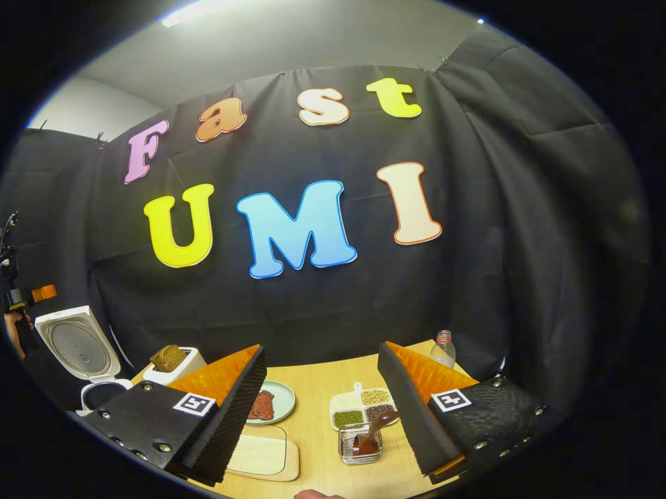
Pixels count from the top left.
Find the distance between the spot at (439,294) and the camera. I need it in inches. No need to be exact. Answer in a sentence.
It's roughly 26 in from the lens.

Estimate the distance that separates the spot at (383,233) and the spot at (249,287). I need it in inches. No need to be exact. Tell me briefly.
Around 18 in, point to point.

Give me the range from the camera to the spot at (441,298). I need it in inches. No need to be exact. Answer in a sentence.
I'd estimate 26 in.

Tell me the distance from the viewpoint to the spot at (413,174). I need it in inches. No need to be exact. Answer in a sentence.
It's roughly 26 in from the lens.

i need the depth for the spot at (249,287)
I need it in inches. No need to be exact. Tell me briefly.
25 in from the camera.

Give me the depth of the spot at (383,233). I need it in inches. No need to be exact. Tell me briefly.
Approximately 26 in.

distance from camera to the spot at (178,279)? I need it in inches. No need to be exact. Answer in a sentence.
I'd estimate 24 in.

